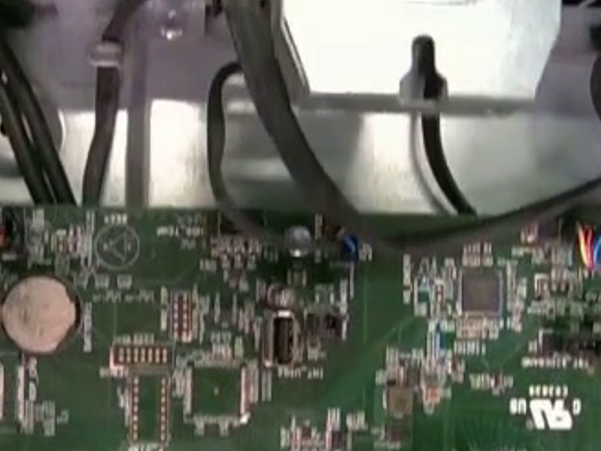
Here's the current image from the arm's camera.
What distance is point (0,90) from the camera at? 0.204m.
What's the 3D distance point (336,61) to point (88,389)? 0.117m.
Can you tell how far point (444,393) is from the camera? 0.209m.
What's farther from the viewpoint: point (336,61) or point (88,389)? Point (88,389).
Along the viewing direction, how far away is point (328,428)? 0.202m.
